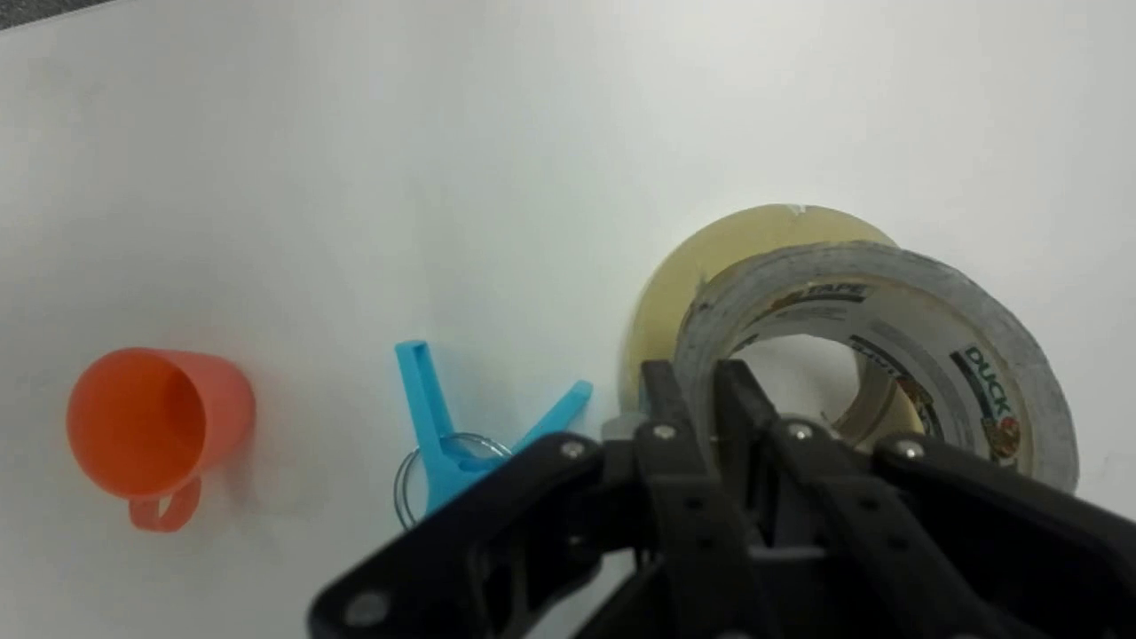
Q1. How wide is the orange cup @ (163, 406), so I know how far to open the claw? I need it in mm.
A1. 57 mm

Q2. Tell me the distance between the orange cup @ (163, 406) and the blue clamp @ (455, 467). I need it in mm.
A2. 126 mm

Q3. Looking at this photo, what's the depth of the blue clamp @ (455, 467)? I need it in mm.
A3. 256 mm

